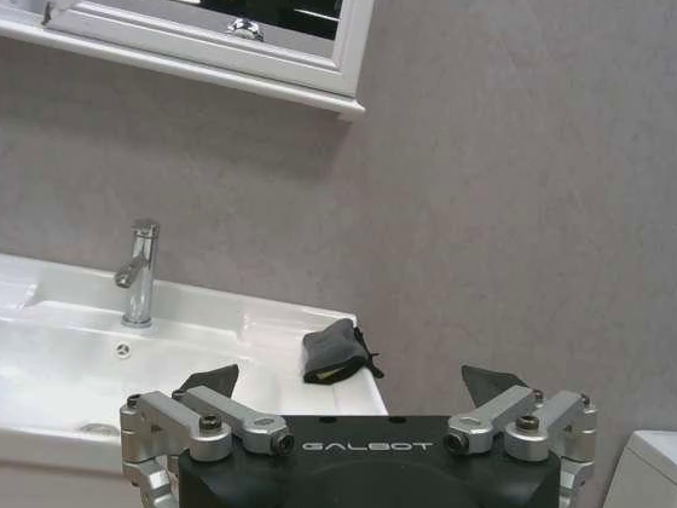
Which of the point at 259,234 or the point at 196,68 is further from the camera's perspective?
the point at 259,234

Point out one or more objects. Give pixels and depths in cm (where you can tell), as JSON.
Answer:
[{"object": "tap", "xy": [139, 272]}, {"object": "towel", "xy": [336, 353], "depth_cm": 75.4}]

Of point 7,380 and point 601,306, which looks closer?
point 7,380

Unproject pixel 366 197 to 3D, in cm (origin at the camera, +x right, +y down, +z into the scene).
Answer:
(5.3, -10.7, 89.9)

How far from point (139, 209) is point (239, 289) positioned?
0.24m

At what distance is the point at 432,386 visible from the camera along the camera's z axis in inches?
38.97

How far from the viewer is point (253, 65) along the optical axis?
0.73 m

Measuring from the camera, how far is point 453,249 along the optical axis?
3.073 feet

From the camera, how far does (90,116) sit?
2.674 ft

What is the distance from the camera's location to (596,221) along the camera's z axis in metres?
0.95

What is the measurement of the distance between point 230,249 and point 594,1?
811mm

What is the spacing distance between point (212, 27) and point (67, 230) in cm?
44.7

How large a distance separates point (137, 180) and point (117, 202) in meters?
0.05

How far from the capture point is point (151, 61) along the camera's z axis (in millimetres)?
706

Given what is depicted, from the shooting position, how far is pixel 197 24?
2.427ft

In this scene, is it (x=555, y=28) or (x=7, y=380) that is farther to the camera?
(x=555, y=28)

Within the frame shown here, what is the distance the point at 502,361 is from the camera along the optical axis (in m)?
0.99

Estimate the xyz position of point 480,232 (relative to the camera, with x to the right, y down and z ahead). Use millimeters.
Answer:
(280, -42, 934)
